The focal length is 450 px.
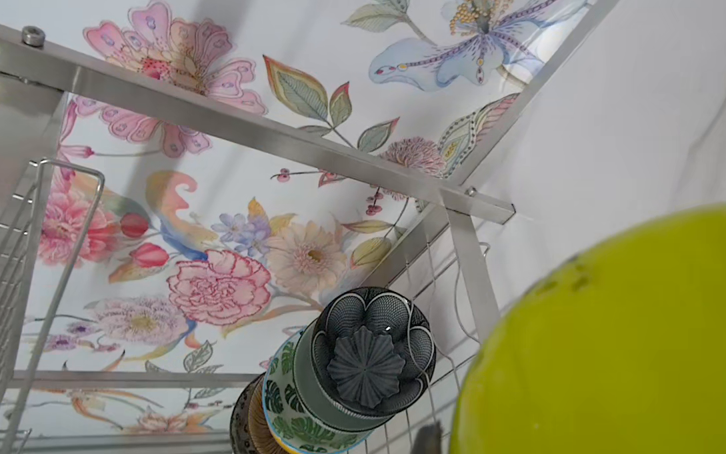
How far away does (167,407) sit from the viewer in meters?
0.873

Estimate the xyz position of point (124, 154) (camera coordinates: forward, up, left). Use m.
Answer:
(0.481, 0.067, 0.221)

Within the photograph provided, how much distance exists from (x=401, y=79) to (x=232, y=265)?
0.320 metres

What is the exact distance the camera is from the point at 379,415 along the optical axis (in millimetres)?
395

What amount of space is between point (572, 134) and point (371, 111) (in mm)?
211

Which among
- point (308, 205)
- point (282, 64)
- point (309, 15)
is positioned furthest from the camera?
point (308, 205)

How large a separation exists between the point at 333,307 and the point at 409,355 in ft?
0.273

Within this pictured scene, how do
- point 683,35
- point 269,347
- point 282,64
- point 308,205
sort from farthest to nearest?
1. point 269,347
2. point 308,205
3. point 282,64
4. point 683,35

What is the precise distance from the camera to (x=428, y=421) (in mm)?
445

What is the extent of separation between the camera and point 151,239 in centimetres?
57.0

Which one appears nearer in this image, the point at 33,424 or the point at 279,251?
the point at 279,251

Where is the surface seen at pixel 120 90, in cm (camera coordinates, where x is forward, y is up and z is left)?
(26.7, 6.9, 12.6)

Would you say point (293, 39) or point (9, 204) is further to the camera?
point (293, 39)

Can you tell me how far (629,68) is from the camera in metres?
0.315

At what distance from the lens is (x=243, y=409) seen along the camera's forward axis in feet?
1.678

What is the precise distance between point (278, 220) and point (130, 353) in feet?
1.076

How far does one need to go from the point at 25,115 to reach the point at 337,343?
274 mm

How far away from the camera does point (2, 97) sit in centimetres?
25.2

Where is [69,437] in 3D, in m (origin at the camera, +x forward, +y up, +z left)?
(0.883, -0.324, 0.475)

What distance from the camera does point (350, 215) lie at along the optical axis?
57.7 centimetres

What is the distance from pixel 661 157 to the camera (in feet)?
0.918

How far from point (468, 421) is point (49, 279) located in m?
0.640

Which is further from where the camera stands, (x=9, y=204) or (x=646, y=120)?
(x=646, y=120)
